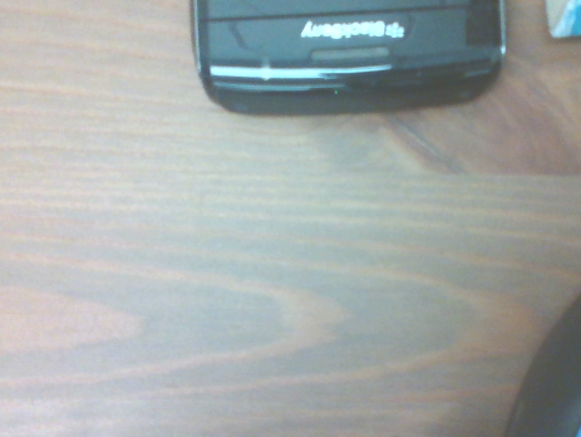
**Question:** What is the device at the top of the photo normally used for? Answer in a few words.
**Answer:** Making calls and sending messages

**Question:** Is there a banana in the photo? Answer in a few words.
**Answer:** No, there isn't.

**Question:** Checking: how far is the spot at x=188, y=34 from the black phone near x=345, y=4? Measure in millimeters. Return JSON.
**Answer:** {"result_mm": 35}

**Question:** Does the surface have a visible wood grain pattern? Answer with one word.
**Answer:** Yes

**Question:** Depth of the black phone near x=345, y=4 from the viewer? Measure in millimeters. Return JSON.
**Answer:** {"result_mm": 141}

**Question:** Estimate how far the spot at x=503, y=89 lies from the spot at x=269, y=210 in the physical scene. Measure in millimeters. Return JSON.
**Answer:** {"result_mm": 53}

